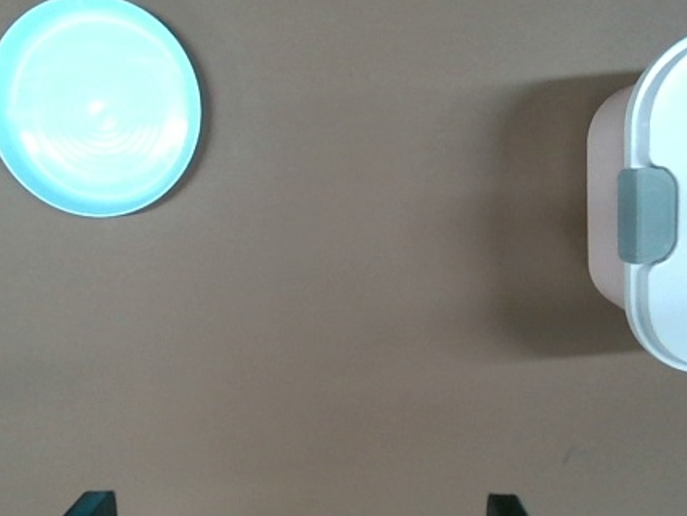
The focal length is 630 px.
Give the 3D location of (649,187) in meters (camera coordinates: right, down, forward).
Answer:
(0.204, -0.047, 0.419)

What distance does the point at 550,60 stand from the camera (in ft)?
1.829

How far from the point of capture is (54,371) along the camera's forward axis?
590 millimetres

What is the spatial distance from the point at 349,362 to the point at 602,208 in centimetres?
26.1

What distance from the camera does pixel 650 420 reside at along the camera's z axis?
1.991 ft

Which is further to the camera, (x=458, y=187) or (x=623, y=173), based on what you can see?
(x=458, y=187)

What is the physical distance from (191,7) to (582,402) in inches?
20.20

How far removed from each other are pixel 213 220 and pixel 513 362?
0.313m

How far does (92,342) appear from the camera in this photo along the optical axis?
587 millimetres

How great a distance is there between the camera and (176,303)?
0.583m

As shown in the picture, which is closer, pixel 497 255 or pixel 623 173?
pixel 623 173

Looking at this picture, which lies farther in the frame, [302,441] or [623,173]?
[302,441]

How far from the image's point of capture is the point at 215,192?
0.569 m

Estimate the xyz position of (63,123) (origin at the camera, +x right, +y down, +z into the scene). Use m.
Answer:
(-0.246, -0.118, 0.554)

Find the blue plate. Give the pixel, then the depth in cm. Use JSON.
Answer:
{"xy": [95, 105], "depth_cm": 55.2}

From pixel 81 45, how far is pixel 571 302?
1.629ft

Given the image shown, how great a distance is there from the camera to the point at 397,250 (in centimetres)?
57.9

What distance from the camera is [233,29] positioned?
55.0 cm
